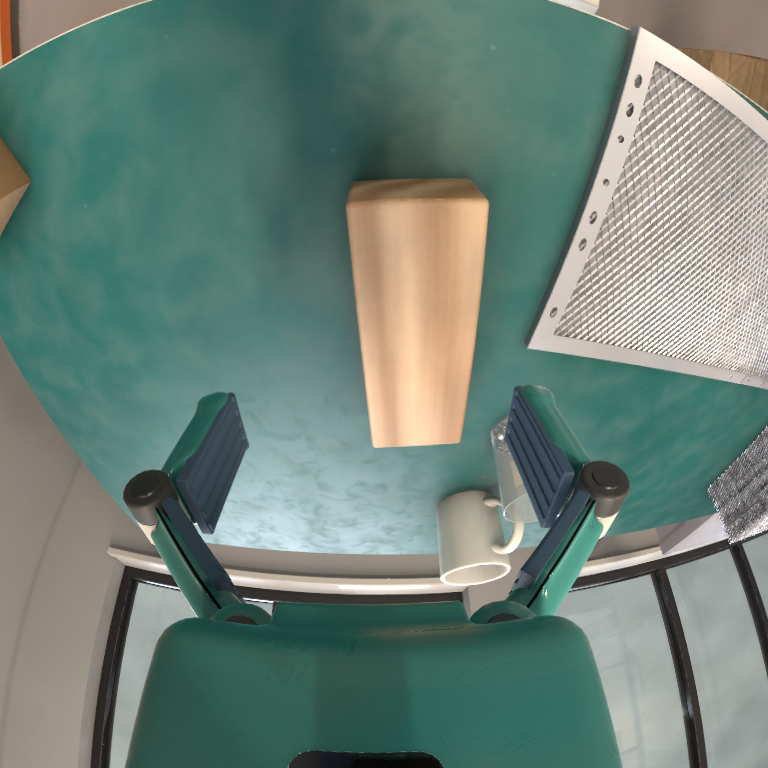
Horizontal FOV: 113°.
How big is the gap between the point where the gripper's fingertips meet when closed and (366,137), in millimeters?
155

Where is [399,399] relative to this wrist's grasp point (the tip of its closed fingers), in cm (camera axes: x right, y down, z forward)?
(1.4, -0.1, 12.7)

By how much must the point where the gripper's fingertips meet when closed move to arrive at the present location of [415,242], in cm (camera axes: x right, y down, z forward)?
(1.9, -8.2, 4.9)

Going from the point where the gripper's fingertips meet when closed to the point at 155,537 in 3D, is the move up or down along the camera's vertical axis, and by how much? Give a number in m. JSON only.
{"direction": "down", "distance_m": 0.029}

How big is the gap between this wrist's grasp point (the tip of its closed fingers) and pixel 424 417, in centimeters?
14.5

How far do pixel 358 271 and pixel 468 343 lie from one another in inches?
3.16

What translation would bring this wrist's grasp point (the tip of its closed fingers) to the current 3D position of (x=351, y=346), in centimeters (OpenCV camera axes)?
(-2.1, -3.9, 15.2)

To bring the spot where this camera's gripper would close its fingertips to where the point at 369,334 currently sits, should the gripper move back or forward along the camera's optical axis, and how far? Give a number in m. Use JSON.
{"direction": "forward", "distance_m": 0.089}

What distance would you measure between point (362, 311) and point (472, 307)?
0.062m

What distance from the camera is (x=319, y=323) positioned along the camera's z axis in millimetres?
272

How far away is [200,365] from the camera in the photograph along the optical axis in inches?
11.66

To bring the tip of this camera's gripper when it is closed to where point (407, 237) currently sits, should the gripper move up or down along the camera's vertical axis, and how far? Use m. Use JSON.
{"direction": "up", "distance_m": 0.084}

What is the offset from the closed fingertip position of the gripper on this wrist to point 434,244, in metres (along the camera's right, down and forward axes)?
(0.029, -0.081, 0.050)

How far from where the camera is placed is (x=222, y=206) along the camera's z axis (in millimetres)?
207

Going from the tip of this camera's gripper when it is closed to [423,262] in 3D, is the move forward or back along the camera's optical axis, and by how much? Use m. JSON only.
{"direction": "forward", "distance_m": 0.057}

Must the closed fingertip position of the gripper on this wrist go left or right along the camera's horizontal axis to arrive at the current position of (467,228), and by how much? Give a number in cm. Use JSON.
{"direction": "right", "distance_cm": 4.5}

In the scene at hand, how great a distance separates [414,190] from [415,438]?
180 millimetres

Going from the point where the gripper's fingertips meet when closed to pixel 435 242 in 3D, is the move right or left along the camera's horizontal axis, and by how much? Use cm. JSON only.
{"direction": "right", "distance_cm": 2.9}

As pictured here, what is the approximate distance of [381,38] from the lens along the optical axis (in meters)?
0.144

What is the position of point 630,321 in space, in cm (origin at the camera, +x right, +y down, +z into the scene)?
(19.5, -4.9, 26.2)
